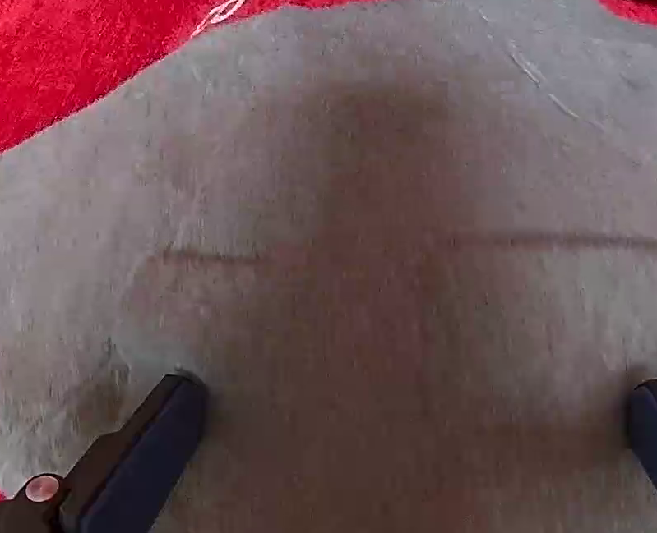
1. Of the point at (457, 66) and the point at (478, 395), which has the smaller depth?
point at (478, 395)
2. Please tell me whether the point at (447, 200) or the point at (623, 523) is farther from the camera.
point at (447, 200)
3. Checking: how far is the point at (371, 444) from the point at (623, 523) in centimeters? Leave out the unit.
5.7
4. How far is the point at (371, 444) from me, looking through this camera in centimeters? Leave out the unit.
10.1
5. need distance the point at (457, 66) to the point at (368, 274)
Report lengths in centimeters. Leave out the unit.
6.7
6. From this vantage point, how far off is the point at (368, 274) in centimeters? Leave out the unit.
11.4
7. The point at (447, 200) from the point at (514, 167), distance in centimeters? Leave out the unit.
2.0
8. I want to know how far the point at (514, 167) is from the camera. Report lengths in centimeters. Leave out the unit.
11.8
